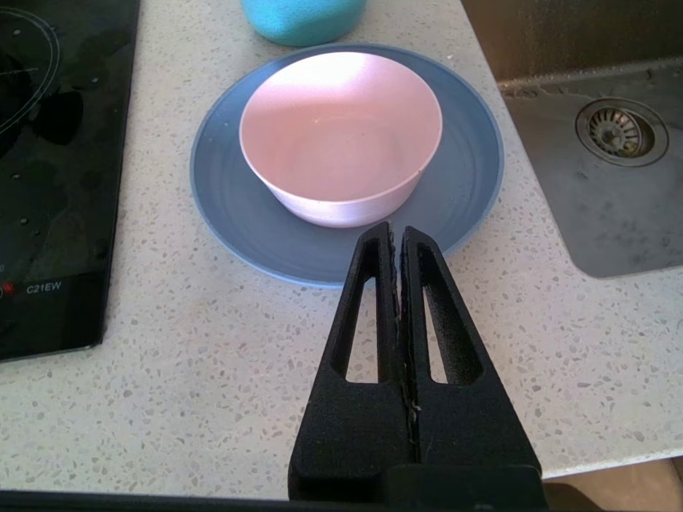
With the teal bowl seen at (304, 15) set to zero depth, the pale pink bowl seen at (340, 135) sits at -2.1 in.
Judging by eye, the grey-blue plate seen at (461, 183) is 11.0 in from the camera.
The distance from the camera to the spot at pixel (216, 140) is 11.8 in.
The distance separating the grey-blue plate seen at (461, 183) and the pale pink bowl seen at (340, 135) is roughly 3.2 in.
